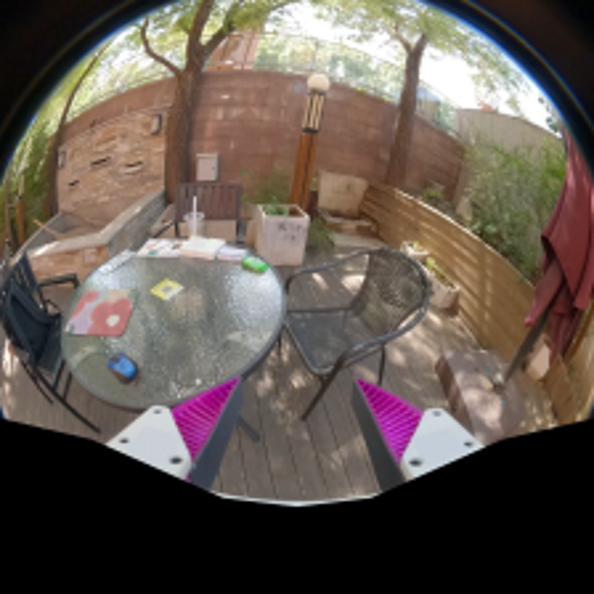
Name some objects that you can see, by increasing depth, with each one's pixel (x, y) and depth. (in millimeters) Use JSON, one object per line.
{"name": "blue computer mouse", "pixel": [120, 364], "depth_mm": 368}
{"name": "yellow sticky note", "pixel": [168, 287], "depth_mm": 642}
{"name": "green object", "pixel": [253, 263], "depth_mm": 789}
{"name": "clear plastic cup", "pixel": [194, 221], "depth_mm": 852}
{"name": "black metal chair", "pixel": [393, 295], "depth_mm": 1036}
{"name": "black metal chair", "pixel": [213, 200], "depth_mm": 1411}
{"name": "white planter", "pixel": [282, 239], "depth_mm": 2095}
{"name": "white planter", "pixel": [441, 295], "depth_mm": 2102}
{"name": "lamp post", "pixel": [300, 163], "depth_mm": 2197}
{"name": "white planter", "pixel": [409, 247], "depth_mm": 2489}
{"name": "stone block", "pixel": [338, 194], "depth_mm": 3553}

